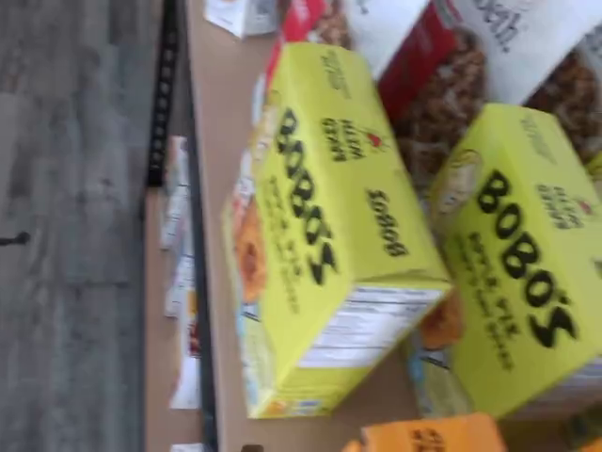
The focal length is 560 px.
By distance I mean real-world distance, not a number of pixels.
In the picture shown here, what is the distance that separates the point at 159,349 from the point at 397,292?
0.861m

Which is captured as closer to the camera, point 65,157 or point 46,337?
point 46,337

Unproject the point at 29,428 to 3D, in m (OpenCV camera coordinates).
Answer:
(-0.468, 0.322, 0.956)

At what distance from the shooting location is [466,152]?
0.334 metres

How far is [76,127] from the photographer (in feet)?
4.663

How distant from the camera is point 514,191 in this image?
291mm

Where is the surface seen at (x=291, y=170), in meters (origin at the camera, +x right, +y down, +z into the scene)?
(-0.009, -0.032, 0.280)

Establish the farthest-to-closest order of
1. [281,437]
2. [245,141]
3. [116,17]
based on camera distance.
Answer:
[116,17] > [245,141] > [281,437]

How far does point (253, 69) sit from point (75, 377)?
28.96 inches

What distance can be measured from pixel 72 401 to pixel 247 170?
0.825 meters

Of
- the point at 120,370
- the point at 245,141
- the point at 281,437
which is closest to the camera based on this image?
the point at 281,437

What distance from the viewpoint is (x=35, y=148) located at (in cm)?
134.9

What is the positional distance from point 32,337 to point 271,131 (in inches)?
36.48

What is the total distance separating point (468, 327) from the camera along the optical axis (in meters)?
0.317

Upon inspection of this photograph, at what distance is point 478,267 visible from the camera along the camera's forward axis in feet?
1.027

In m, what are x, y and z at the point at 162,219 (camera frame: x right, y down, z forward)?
(-0.317, -0.036, 1.226)

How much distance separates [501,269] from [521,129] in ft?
0.266

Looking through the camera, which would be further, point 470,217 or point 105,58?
point 105,58

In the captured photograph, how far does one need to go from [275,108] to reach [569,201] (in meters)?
0.159

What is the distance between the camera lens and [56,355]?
1.046 m

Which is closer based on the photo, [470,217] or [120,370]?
[470,217]

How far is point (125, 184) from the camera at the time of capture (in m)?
1.340

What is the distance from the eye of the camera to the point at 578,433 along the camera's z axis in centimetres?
39.3
